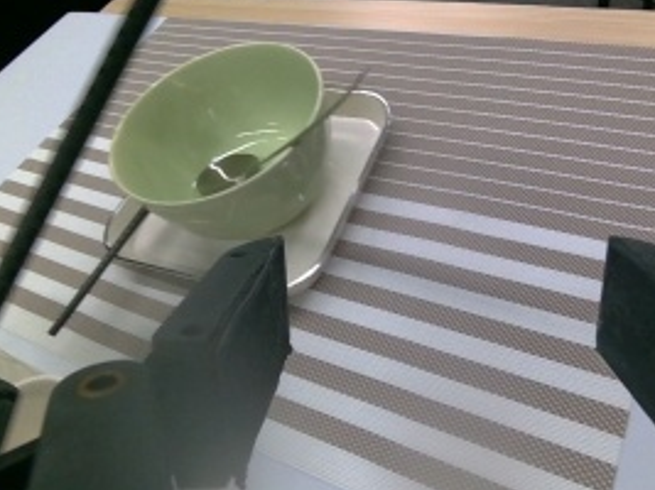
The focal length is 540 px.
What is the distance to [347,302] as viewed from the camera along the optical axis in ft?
0.905

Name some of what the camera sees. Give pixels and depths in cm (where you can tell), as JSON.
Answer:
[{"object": "green bowl", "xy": [219, 133], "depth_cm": 34.6}, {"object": "small metal tray", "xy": [352, 180], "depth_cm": 32.0}, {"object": "placemat", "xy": [516, 192], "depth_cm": 28.0}, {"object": "spoon", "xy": [248, 165]}]

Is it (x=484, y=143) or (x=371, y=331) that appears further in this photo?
(x=484, y=143)

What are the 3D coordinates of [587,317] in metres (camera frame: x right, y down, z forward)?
(0.118, 0.033, 0.229)

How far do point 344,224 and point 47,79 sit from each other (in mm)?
365

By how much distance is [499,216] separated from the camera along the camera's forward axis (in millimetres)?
274

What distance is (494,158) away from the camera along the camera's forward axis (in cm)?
29.8

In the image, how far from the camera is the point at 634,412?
0.201 m

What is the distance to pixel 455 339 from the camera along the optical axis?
24.5 cm

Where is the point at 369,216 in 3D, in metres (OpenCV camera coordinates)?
(0.025, -0.016, 0.303)

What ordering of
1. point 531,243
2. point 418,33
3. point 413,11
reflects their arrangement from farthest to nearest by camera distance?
point 413,11 > point 418,33 > point 531,243

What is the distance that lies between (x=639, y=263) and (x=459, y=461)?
6.26 inches

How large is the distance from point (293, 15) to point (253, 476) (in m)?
0.377

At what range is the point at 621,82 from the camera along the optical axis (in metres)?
0.300

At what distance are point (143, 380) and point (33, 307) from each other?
32.2cm

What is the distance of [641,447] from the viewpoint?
194 mm

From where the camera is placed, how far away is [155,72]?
0.466 meters

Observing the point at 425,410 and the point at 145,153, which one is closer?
the point at 425,410
